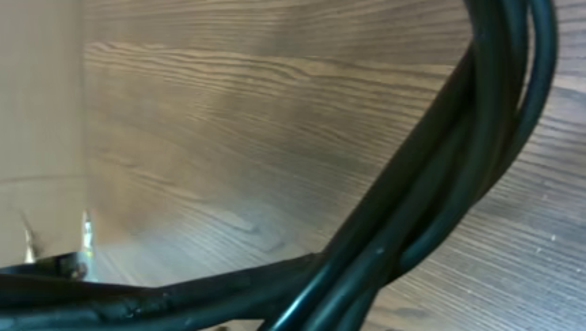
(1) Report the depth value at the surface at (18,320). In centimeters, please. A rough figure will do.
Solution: 8 centimeters
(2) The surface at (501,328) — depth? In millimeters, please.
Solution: 279 millimeters
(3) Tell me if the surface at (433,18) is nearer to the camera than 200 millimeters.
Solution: No
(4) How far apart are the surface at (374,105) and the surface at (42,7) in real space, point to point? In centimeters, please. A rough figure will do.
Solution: 60 centimeters
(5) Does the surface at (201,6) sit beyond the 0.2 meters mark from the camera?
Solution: Yes
